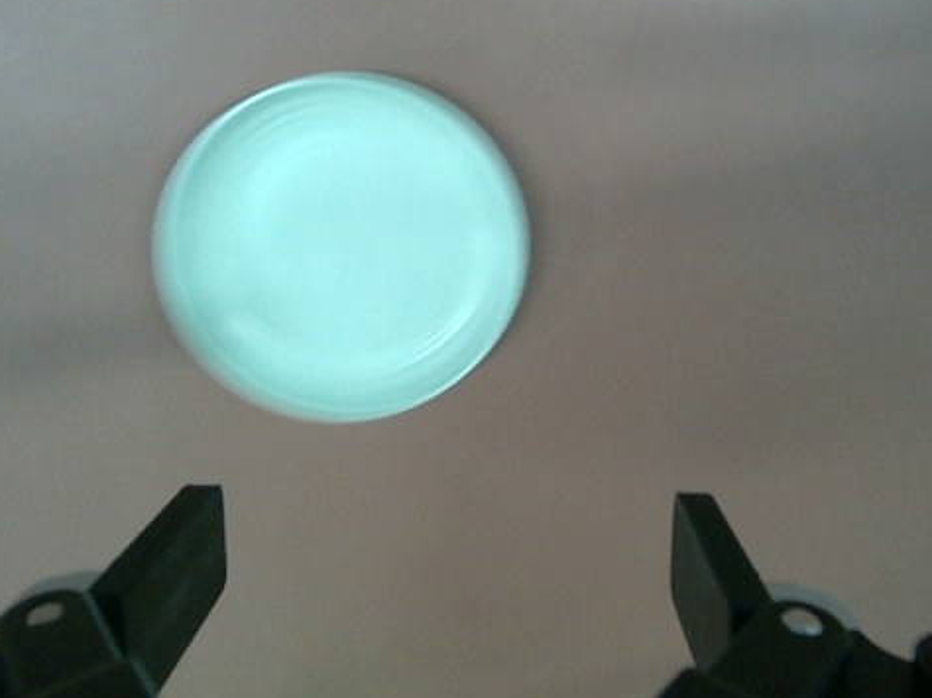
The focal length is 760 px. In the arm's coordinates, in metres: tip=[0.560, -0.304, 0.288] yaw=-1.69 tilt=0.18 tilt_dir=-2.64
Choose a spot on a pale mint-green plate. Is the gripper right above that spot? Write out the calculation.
Pale mint-green plate: at (345, 238)
Spot straight below the gripper: (426, 237)
Gap right in the picture ≈ -0.047 m
Gap up in the picture ≈ 0.001 m
Picture right, in the arm's axes = (cos(yaw), sin(yaw)) = (cos(-1.69), sin(-1.69)) = (-0.119, -0.993)
Picture up, in the arm's axes = (-sin(yaw), cos(yaw)) = (0.993, -0.119)
Move = gap right × picture right + gap up × picture up = -0.047 × (-0.119, -0.993) + 0.001 × (0.993, -0.119) = (0.007, 0.047) m
New position = tip + move = (0.560, -0.304) + (0.007, 0.047) = (0.567, -0.257) m
Length of the move = √(0.007² + 0.047²) = 0.048 m
Lined up (within 0.02 m)? 0.048 ≥ 0.02, so no
